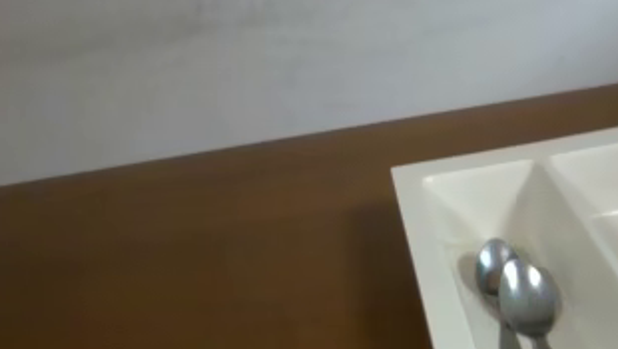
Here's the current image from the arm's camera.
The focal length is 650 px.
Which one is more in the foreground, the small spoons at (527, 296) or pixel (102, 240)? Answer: The small spoons at (527, 296) sits closer.
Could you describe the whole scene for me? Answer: A white divided tray sits on a brown surface at the right side of the view, with two metal spoons lying in one of its compartments. Beyond the brown surface is a plain, pale grey-white background. The picture is a little blurry, and much of the brown surface is bare.
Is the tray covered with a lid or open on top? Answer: Open on top
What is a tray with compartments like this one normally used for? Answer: It is normally used to keep cutlery sorted and tidy.
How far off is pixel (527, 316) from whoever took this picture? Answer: Pixel (527, 316) sits about 33.2 cm away.
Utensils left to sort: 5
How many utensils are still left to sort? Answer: 5 utensils
